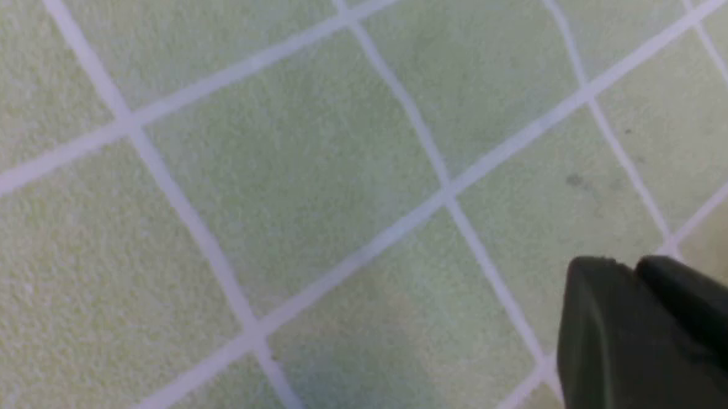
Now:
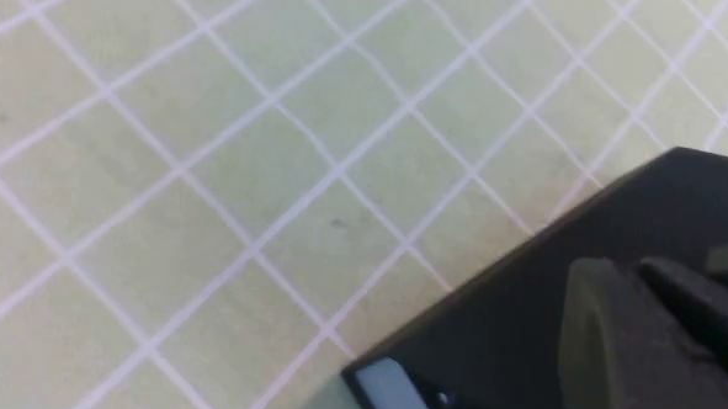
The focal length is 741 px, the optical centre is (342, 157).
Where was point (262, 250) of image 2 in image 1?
[456, 200]
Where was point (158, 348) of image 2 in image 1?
[255, 340]
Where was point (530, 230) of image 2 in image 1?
out of view
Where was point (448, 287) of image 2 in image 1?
hidden
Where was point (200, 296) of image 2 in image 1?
[343, 257]
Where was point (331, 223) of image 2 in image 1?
[565, 180]
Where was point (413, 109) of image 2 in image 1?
[706, 25]
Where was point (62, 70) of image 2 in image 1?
out of view
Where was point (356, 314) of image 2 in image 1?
hidden
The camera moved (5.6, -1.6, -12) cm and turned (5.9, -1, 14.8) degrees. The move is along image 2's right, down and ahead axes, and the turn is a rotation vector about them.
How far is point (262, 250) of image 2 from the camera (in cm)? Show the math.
In image 1: (456, 200)
Lens distortion: small
Corrected for the turn = (456, 200) rotated by (-5.9, 1, -14.8) degrees = (487, 244)
Disparity in x = 487 - 262 = 225 px
Pixels from centre = 487 - 342 = 145 px
Depth = (focal length * move right - pixels from centre * move ahead) / disparity = (741 * 5.6 - 145 * (-12)) / 225 = (4149.6 - (-1740)) / 225 = 5889.6 / 225 = 26.2 cm
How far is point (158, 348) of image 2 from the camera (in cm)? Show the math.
In image 1: (255, 340)
Lens distortion: small
Corrected for the turn = (255, 340) rotated by (-5.9, 1, -14.8) degrees = (326, 437)
Disparity in x = 326 - 158 = 168 px
Pixels from centre = 326 - 342 = -16 px
Depth = (focal length * move right - pixels from centre * move ahead) / disparity = (741 * 5.6 - (-16) * (-12)) / 168 = (4149.6 - 192) / 168 = 3957.6 / 168 = 23.6 cm
